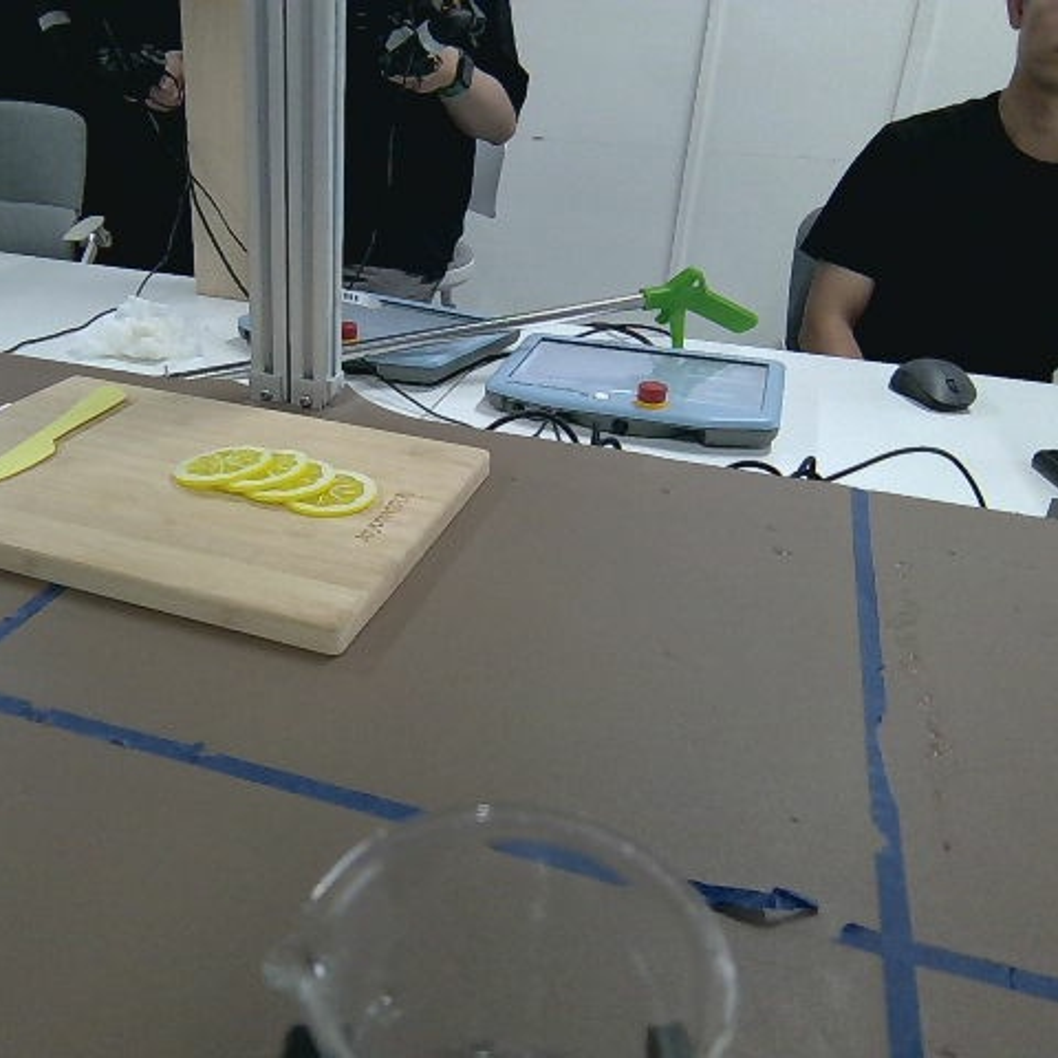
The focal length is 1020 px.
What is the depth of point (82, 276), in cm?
153.4
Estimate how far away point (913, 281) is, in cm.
152.1
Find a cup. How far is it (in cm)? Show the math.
Pixel: (486, 931)
Edge pixels: (294, 931), (719, 931)
Size in the image = 719 − 294 = 425 px
Real size ≈ 14.2 cm
Distance from the camera = focal length × real size / size in the image = 1020 × 14.2 / 425 = 34.1 cm
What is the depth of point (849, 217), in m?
1.55
